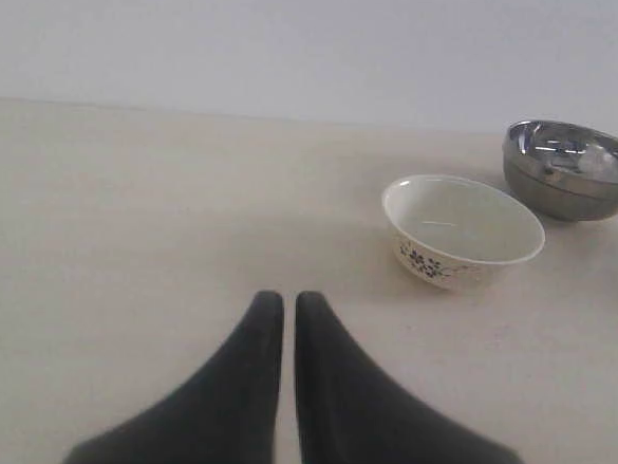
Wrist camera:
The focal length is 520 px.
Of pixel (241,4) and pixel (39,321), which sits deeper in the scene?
pixel (241,4)
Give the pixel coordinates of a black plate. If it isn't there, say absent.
absent
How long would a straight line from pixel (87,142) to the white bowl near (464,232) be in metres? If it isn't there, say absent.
0.42
